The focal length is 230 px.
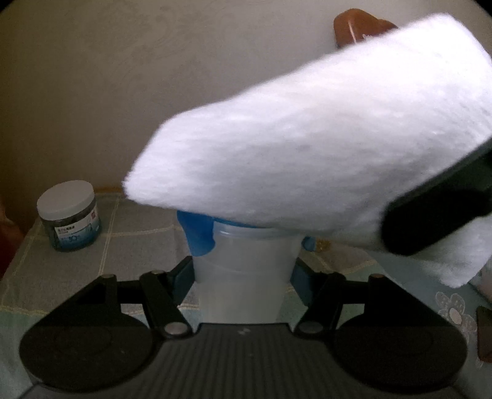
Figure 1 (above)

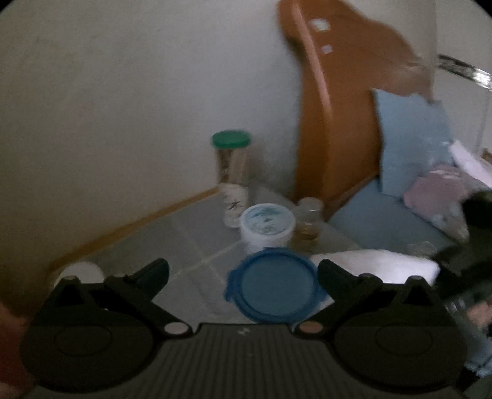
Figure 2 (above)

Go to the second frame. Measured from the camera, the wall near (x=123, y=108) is 342 mm away.
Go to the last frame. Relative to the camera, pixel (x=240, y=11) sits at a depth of 360 mm.
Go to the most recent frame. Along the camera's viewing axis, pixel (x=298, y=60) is 525 mm out.
